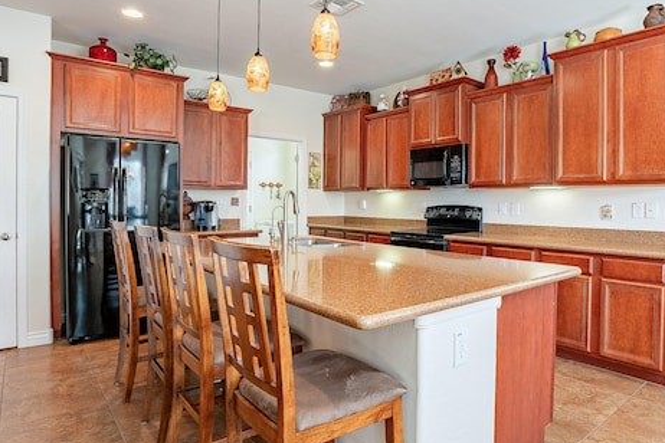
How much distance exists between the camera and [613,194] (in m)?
3.40

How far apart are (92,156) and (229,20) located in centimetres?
161

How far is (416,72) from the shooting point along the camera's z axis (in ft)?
16.5

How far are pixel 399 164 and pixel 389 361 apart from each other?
12.1 ft

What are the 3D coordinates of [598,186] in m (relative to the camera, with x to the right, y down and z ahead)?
(2.07, -0.28, 3.24)

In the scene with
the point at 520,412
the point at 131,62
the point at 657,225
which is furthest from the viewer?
the point at 131,62

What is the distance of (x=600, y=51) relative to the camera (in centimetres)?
307

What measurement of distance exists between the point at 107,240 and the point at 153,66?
5.52 ft

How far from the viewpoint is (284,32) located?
387 centimetres

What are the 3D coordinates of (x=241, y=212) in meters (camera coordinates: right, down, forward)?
(-1.09, -0.12, 5.42)

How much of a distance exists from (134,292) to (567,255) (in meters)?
2.91

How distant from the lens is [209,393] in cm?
171

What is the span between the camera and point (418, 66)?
479 centimetres

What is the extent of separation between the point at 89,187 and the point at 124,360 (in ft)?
5.35

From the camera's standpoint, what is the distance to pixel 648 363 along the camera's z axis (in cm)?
275

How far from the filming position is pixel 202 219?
4834 mm

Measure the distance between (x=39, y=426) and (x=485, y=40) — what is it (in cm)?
431

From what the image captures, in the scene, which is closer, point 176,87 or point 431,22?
point 431,22

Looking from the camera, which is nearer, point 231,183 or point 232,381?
point 232,381

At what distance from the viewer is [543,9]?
3217mm

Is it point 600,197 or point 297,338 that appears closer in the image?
point 297,338

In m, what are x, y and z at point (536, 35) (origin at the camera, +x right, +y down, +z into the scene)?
(1.83, -1.68, 3.74)

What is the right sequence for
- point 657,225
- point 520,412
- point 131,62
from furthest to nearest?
point 131,62 > point 657,225 > point 520,412
